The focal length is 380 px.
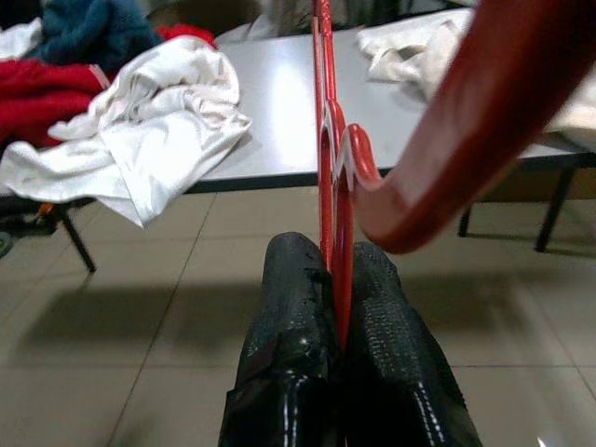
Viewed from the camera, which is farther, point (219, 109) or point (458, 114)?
point (219, 109)

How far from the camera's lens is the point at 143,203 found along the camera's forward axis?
351mm

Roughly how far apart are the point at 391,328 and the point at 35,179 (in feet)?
1.442

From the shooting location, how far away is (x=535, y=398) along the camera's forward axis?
2.824 ft

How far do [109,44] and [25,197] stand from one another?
12.67 inches

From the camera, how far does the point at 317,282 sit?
6.7 centimetres

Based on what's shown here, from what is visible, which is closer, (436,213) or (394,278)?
(436,213)

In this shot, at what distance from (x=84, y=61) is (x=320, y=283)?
657 mm

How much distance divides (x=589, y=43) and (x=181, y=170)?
358 mm

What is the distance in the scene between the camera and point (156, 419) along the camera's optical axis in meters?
0.914

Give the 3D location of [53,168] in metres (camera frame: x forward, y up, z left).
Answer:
(0.393, 0.055, 0.256)

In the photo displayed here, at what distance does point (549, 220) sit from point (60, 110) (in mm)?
1251

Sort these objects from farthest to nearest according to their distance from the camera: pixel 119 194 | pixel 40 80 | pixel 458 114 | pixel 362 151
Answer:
pixel 40 80
pixel 119 194
pixel 362 151
pixel 458 114

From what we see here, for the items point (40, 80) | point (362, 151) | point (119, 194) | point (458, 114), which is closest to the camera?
point (458, 114)

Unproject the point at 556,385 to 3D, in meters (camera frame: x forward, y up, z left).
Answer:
(0.878, -0.385, -0.607)

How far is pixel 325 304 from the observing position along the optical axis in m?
0.064

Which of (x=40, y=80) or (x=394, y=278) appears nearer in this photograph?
(x=394, y=278)

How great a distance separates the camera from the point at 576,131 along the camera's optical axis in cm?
32.7

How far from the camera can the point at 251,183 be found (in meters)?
0.366

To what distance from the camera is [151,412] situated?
3.058 feet

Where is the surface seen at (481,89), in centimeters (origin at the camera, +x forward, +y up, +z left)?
(4.3, 1.5, -2.1)

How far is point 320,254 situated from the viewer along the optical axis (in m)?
0.080

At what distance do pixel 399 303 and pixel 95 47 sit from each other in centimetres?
66.6
